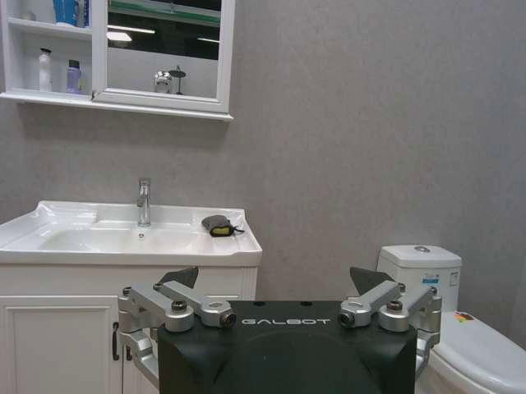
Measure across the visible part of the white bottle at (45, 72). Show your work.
True size ~ 15.0 cm
Opposite edges: (45, 48), (45, 90)
Apparent size = 90 - 48 = 42 px
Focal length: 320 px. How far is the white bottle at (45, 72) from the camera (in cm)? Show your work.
Depth = focal length * true size / apparent size = 320 * 15.0 / 42 = 114.3 cm
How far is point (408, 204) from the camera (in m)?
1.530
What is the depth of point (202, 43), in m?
1.173
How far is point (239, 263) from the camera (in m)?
0.948
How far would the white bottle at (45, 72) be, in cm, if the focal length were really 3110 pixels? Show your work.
Depth = focal length * true size / apparent size = 3110 * 15.0 / 42 = 1110.7 cm
